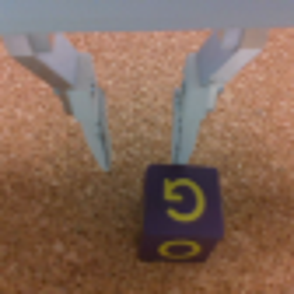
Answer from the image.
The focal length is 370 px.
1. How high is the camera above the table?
18.5 centimetres
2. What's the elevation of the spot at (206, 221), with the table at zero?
3.2 centimetres
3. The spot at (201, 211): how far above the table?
3.0 centimetres
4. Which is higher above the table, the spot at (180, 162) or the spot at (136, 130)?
the spot at (180, 162)
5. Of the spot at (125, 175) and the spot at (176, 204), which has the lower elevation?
the spot at (125, 175)
